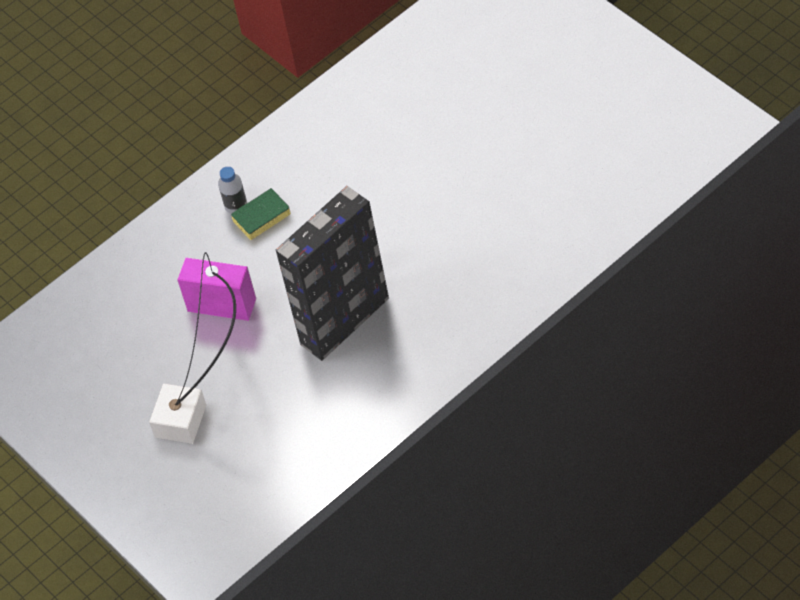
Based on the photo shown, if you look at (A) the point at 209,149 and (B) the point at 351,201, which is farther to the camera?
(A) the point at 209,149

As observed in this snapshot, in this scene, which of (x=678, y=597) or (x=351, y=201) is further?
(x=678, y=597)

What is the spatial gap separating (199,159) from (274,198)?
4.242ft

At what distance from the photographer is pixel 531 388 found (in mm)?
4389

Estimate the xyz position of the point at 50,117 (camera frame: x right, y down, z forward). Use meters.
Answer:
(-0.886, -0.463, 6.208)

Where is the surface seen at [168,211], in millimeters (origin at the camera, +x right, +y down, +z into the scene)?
(-459, -176, 4857)

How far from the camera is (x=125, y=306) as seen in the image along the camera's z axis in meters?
4.735

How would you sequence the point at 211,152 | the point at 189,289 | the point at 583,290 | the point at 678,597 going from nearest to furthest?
the point at 583,290 < the point at 189,289 < the point at 678,597 < the point at 211,152

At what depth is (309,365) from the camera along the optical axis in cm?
460.7

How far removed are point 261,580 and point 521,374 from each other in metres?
0.605

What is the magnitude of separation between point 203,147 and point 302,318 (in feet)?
5.416

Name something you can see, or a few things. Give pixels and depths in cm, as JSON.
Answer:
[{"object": "bottle", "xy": [231, 189], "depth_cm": 477.3}, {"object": "sponge", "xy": [261, 213], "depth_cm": 479.6}]

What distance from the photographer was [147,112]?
20.279 ft

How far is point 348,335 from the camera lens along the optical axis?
4631 mm

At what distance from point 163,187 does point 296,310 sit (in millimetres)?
1593

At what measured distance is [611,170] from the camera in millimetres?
4791

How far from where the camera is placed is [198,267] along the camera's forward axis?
463.1 cm

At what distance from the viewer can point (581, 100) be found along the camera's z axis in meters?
4.901
